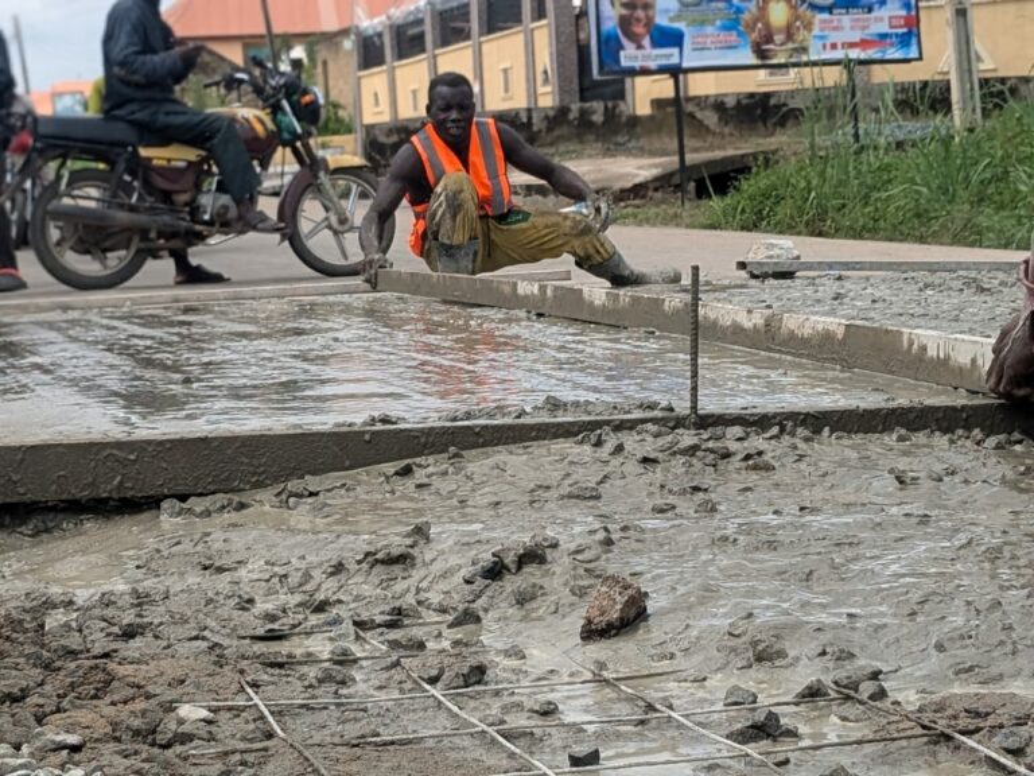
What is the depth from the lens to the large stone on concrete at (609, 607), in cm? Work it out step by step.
Opposite edges: (585, 609), (647, 609)
Actual size parallel to the image plane ≈ 10.8 cm
Size in the image = 647 - 585 = 62 px
Focal length ≈ 1890 px
Distance from the camera = focal length · actual size / size in the image = 1890 · 10.8 / 62 = 329.2 cm
